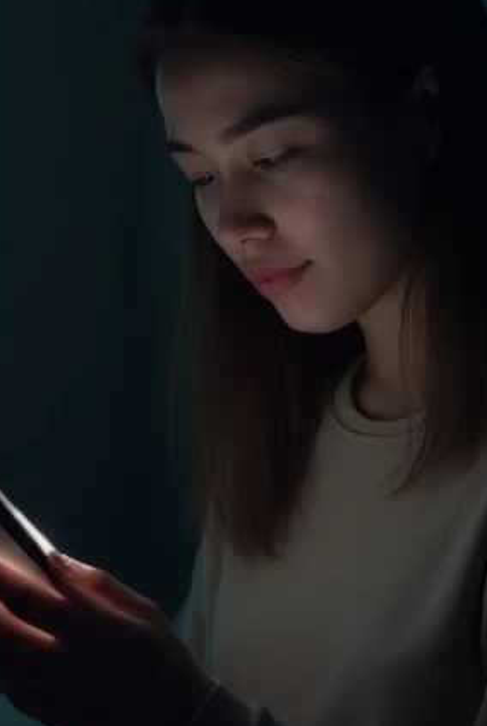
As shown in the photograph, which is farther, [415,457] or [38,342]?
[38,342]

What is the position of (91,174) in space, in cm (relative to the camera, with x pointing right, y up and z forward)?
(-37, 45, 346)

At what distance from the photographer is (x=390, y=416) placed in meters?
1.01

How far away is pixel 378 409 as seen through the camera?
102 centimetres

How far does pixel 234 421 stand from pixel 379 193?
0.24 m

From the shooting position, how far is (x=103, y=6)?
353 cm

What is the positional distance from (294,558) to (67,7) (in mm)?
2664

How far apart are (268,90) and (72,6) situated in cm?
265

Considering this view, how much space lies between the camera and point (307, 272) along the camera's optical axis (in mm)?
951

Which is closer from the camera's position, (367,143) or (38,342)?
(367,143)

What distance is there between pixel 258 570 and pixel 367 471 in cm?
11

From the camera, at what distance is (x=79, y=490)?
3.41 metres

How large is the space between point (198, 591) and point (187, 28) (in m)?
0.43

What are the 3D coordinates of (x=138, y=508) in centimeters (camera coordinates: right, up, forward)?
(-26, -36, 357)

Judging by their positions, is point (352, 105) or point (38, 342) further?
point (38, 342)

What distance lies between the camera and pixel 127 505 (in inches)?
140

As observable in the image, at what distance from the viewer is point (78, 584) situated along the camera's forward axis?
722 millimetres

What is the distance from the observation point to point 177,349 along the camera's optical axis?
1.22m

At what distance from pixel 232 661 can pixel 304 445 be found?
6.9 inches

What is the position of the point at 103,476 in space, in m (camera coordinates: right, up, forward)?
(-0.34, -0.27, 3.48)

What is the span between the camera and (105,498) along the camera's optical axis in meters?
3.49
